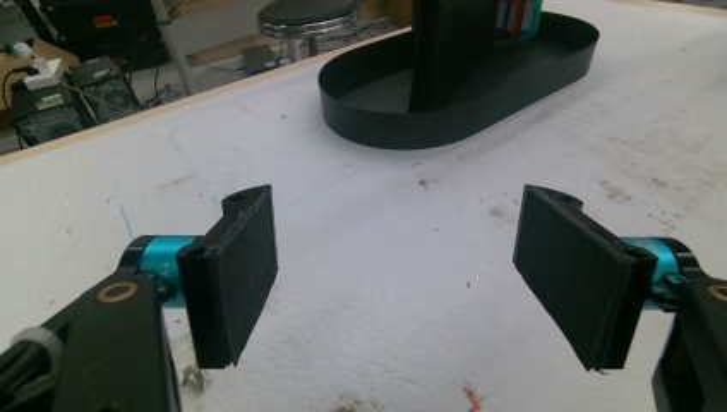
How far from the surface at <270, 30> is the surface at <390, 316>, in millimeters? 1103 mm
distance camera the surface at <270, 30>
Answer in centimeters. 108.0 cm
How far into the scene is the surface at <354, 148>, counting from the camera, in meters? 0.289 m
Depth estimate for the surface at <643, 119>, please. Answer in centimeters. 28.8 cm
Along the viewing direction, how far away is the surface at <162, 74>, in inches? 78.2 in
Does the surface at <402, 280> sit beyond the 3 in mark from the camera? yes
